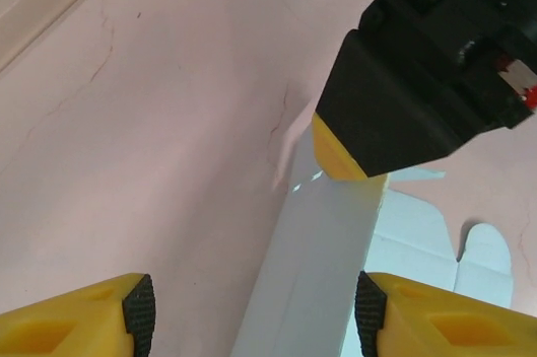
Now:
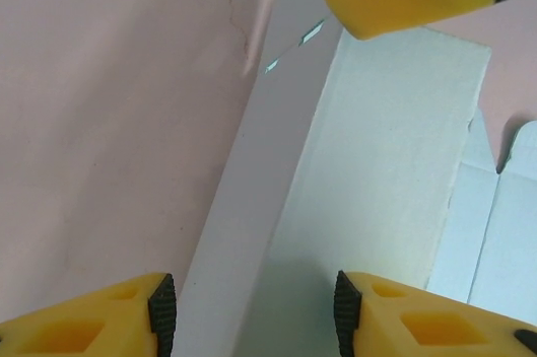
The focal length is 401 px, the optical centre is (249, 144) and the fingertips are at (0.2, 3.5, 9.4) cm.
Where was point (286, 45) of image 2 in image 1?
[304, 176]
